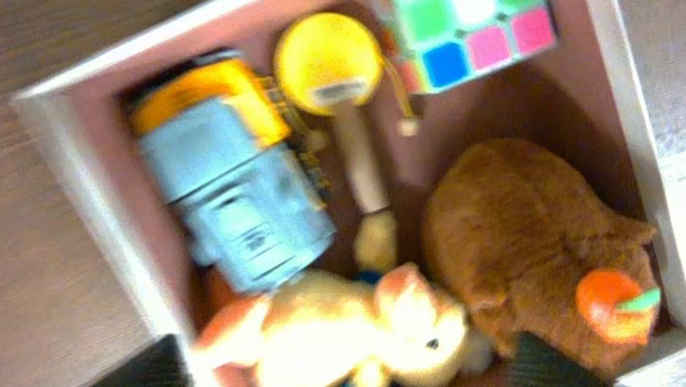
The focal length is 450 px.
How far from the camera would you say the spot at column 342, row 155 is, in millimetres? Digits only.

236

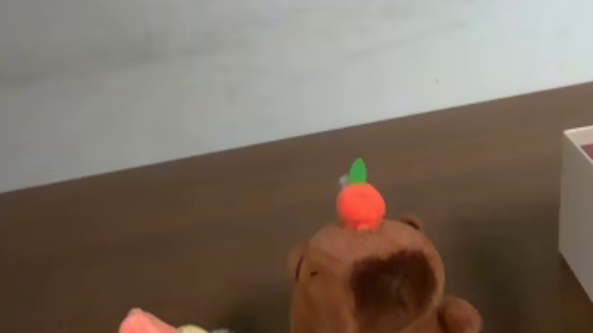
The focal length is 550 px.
How far from the camera would you say the spot at column 77, row 187 is, in millimetres? Digits only.

632

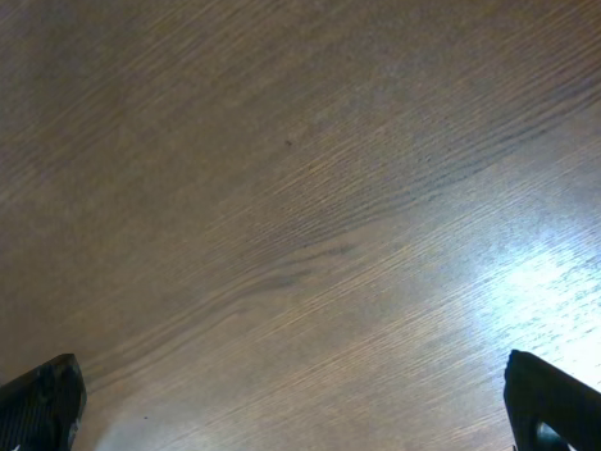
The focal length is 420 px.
How far from the camera would you say the spot at column 281, row 171 is, in millimetres? Digits only.

308

